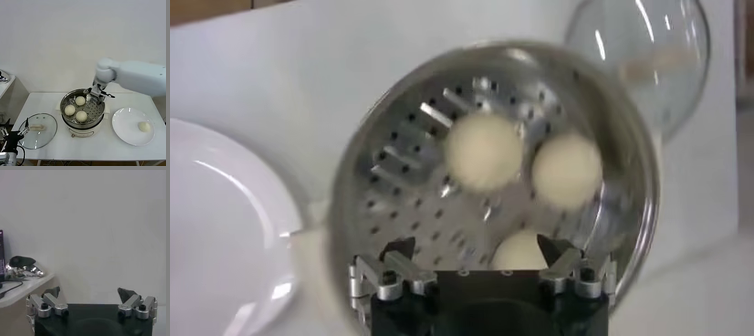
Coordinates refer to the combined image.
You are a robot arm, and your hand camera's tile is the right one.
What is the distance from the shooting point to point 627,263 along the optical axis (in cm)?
30.7

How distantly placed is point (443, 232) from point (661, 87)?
46.8cm

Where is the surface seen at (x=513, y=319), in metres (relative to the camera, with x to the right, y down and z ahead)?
(0.021, 0.062, 0.128)

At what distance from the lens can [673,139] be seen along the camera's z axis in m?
0.55

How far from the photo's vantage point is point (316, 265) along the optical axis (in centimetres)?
23.7

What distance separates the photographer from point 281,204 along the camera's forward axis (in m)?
0.39

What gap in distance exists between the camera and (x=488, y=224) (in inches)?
12.90

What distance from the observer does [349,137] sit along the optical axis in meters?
0.41

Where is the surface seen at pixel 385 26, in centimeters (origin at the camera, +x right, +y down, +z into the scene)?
(-10.3, -19.4, 39.4)

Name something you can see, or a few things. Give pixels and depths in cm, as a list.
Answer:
- plate [216, 229]: 38.7 cm

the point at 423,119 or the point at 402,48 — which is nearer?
the point at 423,119

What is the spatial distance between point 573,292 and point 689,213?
1.939 ft

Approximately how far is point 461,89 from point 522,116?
0.233ft

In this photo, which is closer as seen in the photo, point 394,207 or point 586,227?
point 394,207

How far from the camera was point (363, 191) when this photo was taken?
0.28m

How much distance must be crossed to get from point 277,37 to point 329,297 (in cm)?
31.9

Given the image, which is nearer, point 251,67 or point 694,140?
point 251,67

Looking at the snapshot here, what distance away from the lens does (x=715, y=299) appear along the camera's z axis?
52.8 centimetres
